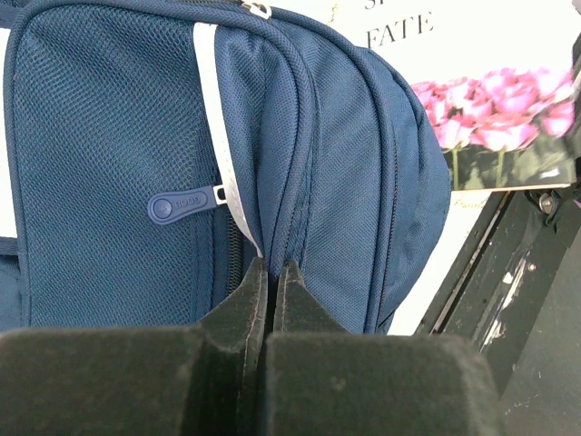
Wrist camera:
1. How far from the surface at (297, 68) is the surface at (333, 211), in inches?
roughly 2.4 in
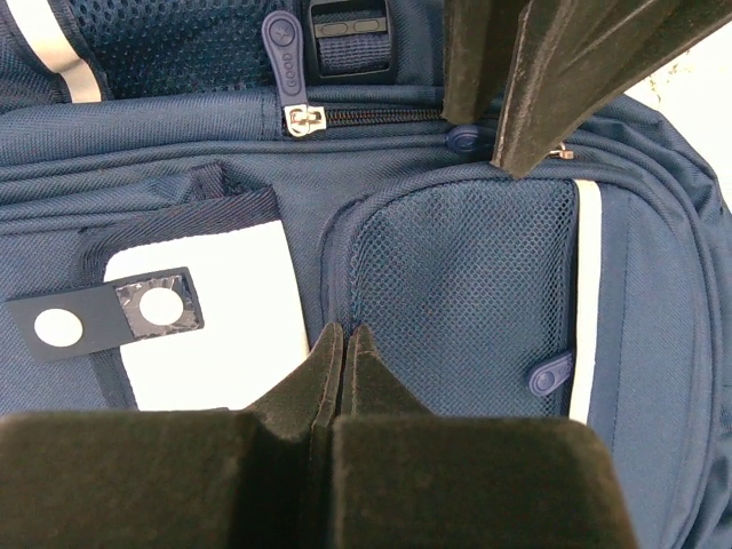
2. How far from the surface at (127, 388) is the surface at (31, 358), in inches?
roughly 1.3 in
